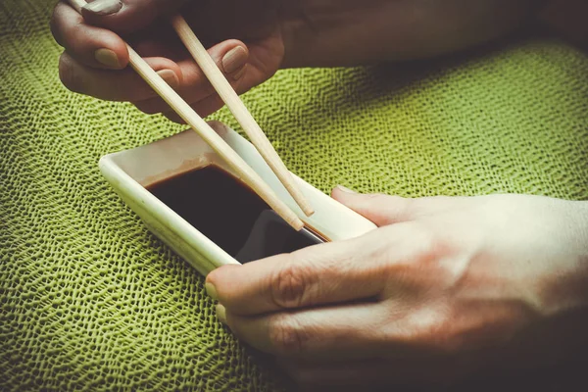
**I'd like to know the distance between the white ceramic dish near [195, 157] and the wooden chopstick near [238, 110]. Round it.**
3 centimeters

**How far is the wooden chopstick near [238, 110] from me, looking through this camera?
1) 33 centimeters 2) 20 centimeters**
1

